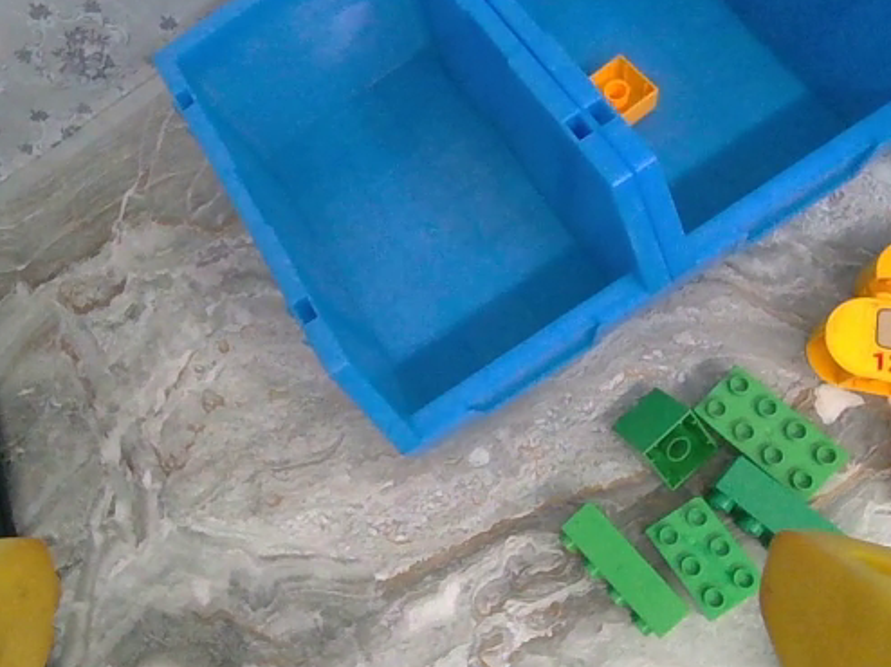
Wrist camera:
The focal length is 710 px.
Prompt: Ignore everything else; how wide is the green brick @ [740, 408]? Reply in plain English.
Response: About 3.0cm, judging by the image.

